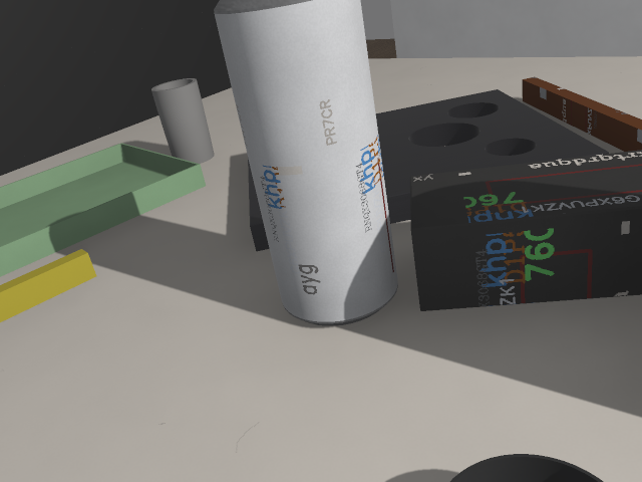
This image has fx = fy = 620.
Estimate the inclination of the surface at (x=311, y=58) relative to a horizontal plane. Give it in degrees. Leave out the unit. 90
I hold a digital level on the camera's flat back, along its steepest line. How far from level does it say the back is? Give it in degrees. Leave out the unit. 64
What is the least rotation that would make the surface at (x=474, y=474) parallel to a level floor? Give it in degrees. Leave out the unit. 87
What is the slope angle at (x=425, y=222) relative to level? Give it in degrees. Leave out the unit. 1
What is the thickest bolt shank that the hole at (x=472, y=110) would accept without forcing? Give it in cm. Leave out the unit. 4
